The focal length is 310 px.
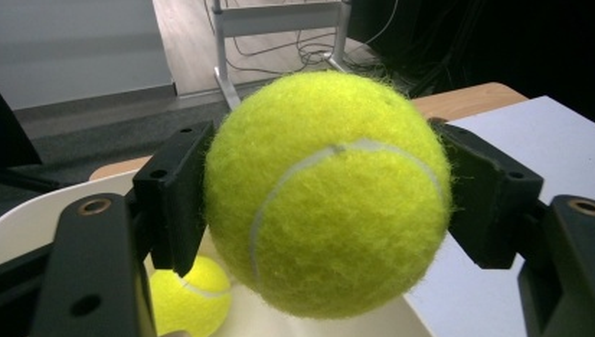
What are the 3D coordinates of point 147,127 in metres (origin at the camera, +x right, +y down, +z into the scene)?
(-0.736, -0.202, 1.536)

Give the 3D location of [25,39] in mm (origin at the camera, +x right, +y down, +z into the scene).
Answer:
(-1180, -559, 1358)

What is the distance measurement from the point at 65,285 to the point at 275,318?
0.249 meters

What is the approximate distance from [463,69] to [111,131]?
172.6cm

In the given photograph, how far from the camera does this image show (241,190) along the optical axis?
0.061m

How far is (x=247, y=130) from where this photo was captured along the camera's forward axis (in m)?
0.062

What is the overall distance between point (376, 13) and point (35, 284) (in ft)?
7.019

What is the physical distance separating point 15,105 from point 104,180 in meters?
1.835

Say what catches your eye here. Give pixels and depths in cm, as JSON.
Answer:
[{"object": "bin", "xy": [38, 219], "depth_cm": 18.1}, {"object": "held ball", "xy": [326, 195], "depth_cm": 5.5}]

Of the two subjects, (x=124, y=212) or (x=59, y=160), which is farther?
(x=59, y=160)

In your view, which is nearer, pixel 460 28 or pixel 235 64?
pixel 460 28

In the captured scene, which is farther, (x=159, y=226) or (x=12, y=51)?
(x=12, y=51)

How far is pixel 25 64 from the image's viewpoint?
141.6 cm

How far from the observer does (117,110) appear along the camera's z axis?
1.620 meters

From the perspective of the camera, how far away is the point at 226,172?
2.50 inches

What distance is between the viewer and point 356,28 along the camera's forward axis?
6.745 feet

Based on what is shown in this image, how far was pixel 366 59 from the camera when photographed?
2.210 meters

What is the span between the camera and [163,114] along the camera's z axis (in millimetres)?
1620
